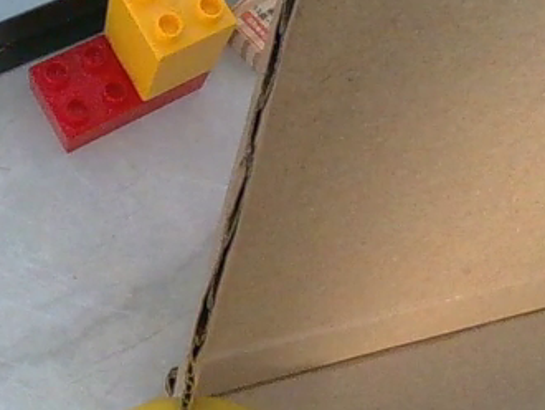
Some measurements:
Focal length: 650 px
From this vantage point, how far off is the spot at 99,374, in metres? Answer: 0.234 metres, roughly.
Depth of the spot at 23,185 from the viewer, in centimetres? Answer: Depth: 24.0 centimetres.
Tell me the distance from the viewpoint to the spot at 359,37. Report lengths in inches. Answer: The camera is 3.9 inches from the spot at 359,37.
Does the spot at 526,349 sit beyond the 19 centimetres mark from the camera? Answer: yes
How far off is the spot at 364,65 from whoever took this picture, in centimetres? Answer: Roughly 10.4 centimetres.
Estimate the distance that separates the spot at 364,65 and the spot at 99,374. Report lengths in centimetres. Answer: The distance is about 17.4 centimetres.
